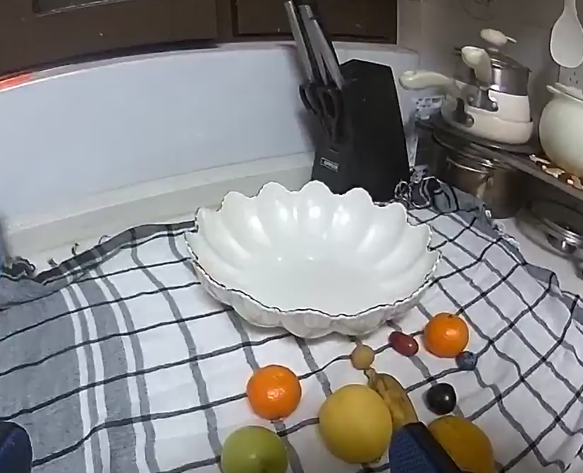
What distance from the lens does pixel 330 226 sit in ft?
1.943

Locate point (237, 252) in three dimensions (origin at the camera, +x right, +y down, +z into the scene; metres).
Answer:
(-0.068, 0.020, 0.542)

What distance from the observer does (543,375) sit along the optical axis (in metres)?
0.396

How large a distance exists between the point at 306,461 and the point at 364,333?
16.5cm

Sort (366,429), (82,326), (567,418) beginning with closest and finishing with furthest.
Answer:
(366,429)
(567,418)
(82,326)

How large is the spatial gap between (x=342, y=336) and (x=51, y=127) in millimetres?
465

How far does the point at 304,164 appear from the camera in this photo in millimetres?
755

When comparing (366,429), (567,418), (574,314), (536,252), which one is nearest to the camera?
(366,429)

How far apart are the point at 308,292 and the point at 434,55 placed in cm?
60.4

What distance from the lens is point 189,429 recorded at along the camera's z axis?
323 millimetres

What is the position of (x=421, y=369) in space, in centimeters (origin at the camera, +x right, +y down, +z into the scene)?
(13.2, 12.6, 40.0)

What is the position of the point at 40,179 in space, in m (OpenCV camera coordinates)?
(-0.350, -0.093, 0.539)

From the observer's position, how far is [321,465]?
0.990 ft

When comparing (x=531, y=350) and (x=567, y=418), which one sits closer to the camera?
(x=567, y=418)

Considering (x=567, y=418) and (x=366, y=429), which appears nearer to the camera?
(x=366, y=429)

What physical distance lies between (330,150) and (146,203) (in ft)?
0.980

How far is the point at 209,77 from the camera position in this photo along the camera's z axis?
61.1 cm

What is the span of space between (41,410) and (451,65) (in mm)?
920

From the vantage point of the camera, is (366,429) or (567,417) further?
(567,417)

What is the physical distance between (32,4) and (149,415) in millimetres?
567

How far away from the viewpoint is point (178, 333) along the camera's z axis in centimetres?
42.8

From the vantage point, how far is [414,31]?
0.788 meters

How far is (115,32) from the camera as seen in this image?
0.540 meters
